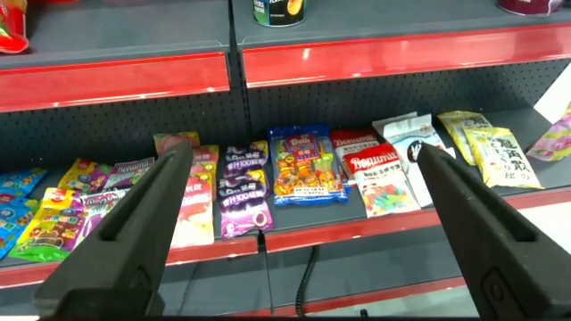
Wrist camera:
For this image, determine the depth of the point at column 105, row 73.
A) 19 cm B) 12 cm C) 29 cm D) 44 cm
C

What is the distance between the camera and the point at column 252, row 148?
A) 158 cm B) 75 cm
B

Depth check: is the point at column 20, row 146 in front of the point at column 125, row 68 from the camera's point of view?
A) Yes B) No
B

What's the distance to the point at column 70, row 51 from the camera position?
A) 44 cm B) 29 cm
B

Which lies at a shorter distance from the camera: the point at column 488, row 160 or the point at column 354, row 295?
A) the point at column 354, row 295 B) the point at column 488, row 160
B

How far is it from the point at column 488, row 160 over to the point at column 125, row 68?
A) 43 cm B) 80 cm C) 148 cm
B

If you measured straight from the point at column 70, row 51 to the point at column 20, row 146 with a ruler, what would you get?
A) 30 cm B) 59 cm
B

